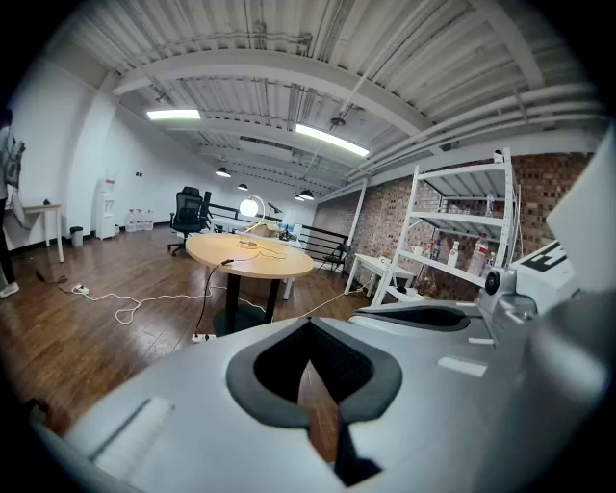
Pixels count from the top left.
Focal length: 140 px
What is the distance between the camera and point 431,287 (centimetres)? 112.9 centimetres
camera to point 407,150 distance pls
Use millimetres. 1773 millimetres
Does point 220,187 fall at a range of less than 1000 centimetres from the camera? Yes
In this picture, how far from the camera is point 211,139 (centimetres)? 353.5 centimetres
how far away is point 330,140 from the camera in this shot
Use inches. 76.3 inches
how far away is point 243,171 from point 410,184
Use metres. 5.618 metres
